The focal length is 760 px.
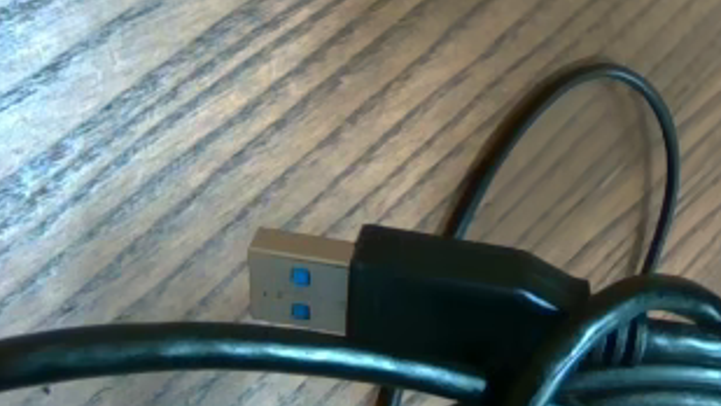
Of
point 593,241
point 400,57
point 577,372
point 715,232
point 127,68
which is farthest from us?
point 715,232

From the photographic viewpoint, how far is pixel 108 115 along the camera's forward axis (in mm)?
140

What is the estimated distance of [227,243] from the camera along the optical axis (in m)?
0.153

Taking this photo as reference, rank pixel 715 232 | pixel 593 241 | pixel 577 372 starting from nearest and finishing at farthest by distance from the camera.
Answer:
pixel 577 372, pixel 593 241, pixel 715 232

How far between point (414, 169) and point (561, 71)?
0.184ft

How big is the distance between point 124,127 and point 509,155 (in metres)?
0.093

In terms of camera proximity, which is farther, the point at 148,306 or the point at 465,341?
the point at 148,306

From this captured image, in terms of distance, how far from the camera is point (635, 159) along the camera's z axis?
0.220 metres

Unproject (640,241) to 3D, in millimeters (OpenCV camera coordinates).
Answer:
(86, 12, 222)

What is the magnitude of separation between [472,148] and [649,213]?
7.5cm

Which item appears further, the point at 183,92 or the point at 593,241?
the point at 593,241

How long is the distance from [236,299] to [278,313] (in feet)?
0.185

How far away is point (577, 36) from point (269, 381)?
12.2 cm

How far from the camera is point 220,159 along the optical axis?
15.1 centimetres

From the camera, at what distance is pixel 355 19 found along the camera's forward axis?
166 millimetres

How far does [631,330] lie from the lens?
0.292 ft

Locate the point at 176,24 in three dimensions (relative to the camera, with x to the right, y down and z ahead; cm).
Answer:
(-3.2, -3.2, 14.6)

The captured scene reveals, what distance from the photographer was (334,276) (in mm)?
93

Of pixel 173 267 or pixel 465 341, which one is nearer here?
pixel 465 341

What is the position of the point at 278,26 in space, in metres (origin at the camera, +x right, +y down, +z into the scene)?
(-0.015, -0.035, 0.157)

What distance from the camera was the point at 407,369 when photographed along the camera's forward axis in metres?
0.089

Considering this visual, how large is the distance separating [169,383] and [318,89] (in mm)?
64

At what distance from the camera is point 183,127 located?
0.483ft
